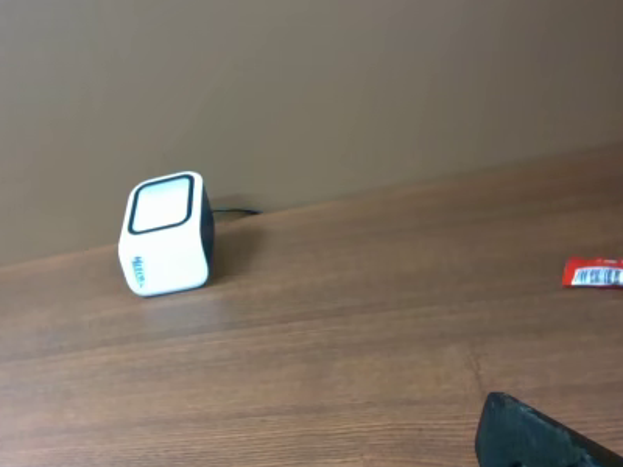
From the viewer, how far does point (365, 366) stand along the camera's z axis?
1.216 feet

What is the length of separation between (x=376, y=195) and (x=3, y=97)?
0.467 metres

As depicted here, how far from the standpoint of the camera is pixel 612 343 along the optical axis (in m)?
0.354

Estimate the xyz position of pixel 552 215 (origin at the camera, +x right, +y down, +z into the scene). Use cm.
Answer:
(22.0, -1.7, 50.6)

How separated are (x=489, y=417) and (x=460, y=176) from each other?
554 millimetres

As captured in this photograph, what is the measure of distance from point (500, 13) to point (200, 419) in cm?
49.2

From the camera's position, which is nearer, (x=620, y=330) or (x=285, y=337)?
(x=620, y=330)

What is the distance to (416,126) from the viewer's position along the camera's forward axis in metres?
0.604

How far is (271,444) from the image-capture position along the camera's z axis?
0.323 m

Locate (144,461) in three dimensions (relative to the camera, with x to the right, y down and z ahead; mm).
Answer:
(-112, 153, 324)

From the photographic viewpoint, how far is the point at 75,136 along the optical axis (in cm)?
59.1

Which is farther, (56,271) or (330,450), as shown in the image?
(56,271)

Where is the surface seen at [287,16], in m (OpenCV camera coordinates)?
(-0.027, -0.232, 0.538)

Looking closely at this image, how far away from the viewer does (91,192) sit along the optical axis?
627mm

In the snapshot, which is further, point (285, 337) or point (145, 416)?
point (285, 337)

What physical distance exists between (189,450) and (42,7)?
1.610 ft

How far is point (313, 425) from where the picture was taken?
13.02 inches

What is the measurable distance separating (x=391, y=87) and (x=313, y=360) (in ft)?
1.097

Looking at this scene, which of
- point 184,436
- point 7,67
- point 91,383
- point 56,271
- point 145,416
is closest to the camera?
point 184,436

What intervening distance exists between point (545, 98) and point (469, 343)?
346mm

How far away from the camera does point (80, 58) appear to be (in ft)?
1.795

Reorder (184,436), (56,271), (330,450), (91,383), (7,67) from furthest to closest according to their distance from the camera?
(56,271), (7,67), (91,383), (184,436), (330,450)

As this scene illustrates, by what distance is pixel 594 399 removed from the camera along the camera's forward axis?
1.040 ft
